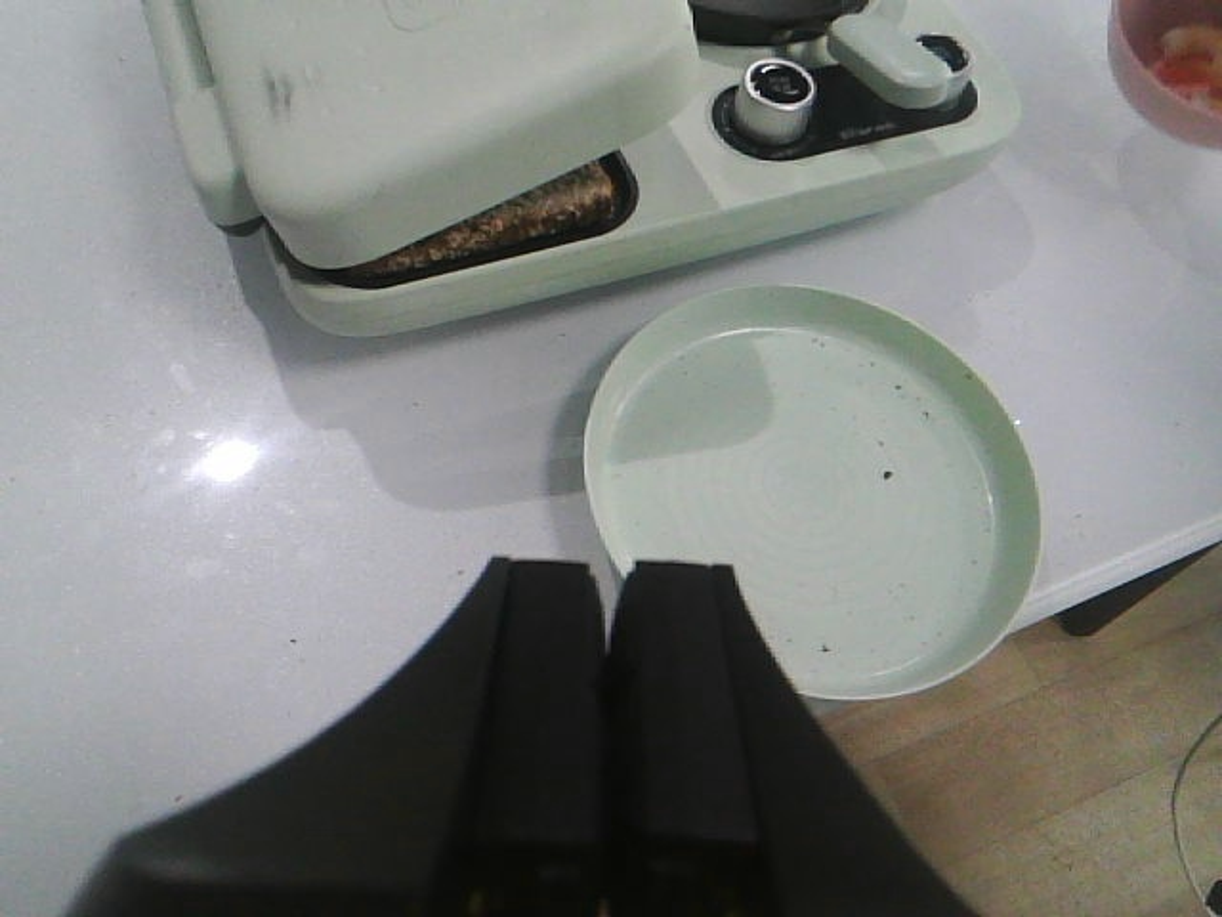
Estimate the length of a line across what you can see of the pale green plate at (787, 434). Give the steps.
True span ~ 18.1 cm
Edge pixels: (622, 351), (1015, 612)
Span in the image = sqrt((1015 - 622)**2 + (612 - 351)**2) = 472 px
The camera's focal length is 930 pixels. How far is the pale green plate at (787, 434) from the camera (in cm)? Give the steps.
Depth = focal length * true span / span in the image = 930 * 18.1 / 472 = 35.7 cm
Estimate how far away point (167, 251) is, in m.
0.42
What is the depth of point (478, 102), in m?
0.31
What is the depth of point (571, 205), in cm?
36.2
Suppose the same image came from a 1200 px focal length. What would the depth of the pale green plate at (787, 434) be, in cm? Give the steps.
Depth = focal length * true span / span in the image = 1200 * 18.1 / 472 = 46.0 cm
